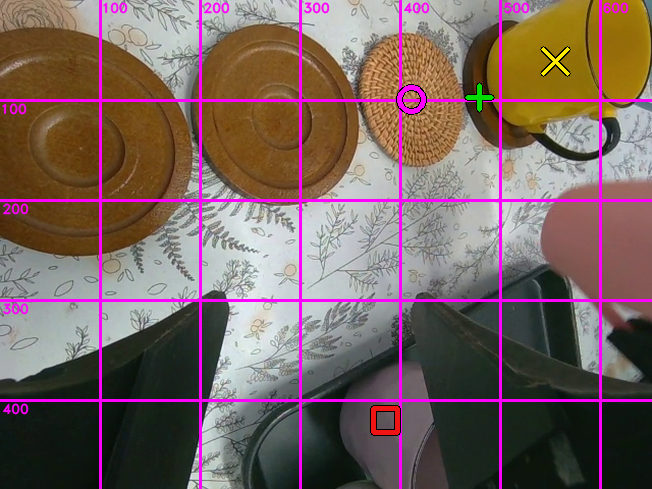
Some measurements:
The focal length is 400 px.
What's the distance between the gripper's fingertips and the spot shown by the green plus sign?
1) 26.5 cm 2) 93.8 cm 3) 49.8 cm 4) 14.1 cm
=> 1
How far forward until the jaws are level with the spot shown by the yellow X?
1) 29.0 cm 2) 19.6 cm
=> 2
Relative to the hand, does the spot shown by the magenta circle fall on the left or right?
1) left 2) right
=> 2
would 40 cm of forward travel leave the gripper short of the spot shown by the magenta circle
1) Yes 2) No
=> 2
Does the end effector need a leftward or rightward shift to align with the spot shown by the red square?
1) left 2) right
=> 2
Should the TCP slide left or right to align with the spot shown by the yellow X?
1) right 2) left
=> 1
